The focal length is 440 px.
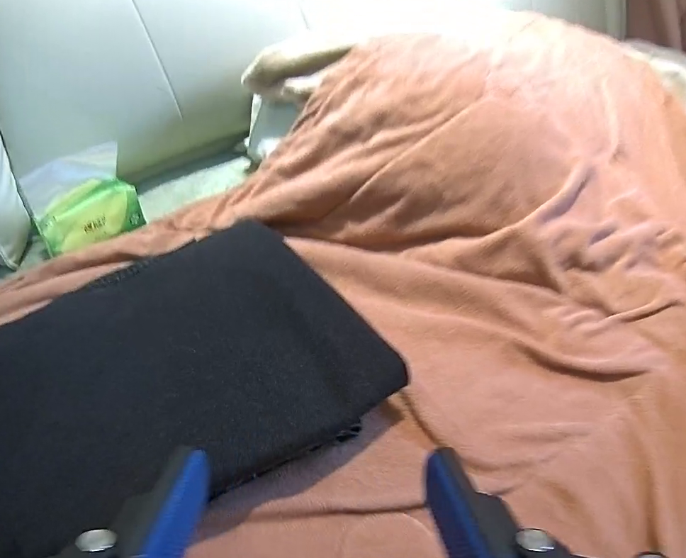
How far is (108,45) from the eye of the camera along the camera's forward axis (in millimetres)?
448

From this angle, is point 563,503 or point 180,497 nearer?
point 180,497

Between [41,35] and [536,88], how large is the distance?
600 mm

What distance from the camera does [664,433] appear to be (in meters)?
0.24

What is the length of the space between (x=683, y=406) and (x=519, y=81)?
0.38 m

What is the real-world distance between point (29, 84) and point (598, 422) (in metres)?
0.67

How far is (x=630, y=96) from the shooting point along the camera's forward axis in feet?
1.64

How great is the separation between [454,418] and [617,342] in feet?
0.59

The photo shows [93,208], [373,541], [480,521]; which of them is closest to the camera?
[480,521]

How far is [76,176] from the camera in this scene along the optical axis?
489 millimetres

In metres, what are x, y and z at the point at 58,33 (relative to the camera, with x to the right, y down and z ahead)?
(-0.347, -0.329, 0.402)

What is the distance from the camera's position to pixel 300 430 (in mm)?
227

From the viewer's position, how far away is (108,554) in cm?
5.9

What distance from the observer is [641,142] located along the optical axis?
0.46m

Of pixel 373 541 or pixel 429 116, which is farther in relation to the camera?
pixel 429 116

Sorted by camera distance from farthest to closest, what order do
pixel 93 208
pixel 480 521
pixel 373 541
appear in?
pixel 93 208 → pixel 373 541 → pixel 480 521

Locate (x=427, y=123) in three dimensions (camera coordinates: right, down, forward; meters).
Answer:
(0.075, -0.140, 0.367)

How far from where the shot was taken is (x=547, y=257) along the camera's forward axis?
1.084 feet

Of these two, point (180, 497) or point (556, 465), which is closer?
point (180, 497)

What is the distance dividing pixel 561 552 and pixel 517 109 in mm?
436

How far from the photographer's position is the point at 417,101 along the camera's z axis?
38.0 centimetres

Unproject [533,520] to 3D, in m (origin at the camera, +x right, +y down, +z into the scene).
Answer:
(0.109, 0.129, 0.198)

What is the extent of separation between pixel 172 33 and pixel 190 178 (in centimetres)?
23.6
